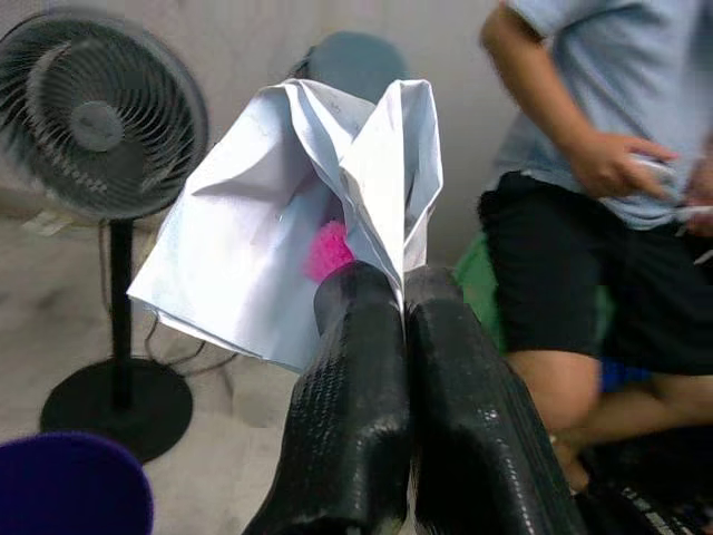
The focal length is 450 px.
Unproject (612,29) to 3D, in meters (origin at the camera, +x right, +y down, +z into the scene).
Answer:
(0.421, -0.382, 0.735)

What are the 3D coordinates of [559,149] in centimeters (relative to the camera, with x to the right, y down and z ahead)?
(33.7, -18.7, 74.0)

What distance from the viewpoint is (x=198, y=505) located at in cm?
87.4

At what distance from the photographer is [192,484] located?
0.900 metres

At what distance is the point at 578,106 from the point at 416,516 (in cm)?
88.3

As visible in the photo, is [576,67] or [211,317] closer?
[211,317]

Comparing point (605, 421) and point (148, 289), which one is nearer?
point (148, 289)

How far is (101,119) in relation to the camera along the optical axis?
595 mm

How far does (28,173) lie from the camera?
0.612 m

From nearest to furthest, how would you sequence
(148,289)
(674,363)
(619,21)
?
(148,289)
(619,21)
(674,363)

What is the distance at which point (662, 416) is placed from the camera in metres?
0.871

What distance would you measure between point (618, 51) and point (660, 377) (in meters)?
0.603

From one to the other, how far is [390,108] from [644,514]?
114.3cm

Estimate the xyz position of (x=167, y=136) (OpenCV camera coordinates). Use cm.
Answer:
(-25.6, -17.5, 62.3)

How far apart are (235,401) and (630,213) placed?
3.046 ft

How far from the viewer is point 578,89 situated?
0.787 meters

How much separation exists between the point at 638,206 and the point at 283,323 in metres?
0.864

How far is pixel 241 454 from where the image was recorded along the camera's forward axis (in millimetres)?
982

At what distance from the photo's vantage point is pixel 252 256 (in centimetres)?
11.4

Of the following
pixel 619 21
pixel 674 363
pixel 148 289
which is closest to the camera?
pixel 148 289

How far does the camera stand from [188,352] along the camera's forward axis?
117.9cm

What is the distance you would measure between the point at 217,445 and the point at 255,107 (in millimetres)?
1010

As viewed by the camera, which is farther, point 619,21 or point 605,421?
point 605,421
